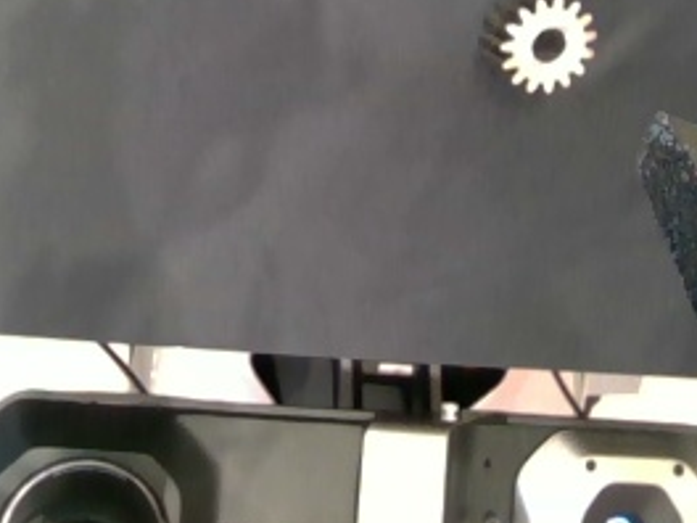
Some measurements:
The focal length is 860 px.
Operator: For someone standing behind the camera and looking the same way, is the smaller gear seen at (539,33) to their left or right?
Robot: Right.
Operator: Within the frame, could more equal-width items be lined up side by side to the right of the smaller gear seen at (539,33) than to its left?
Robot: No.
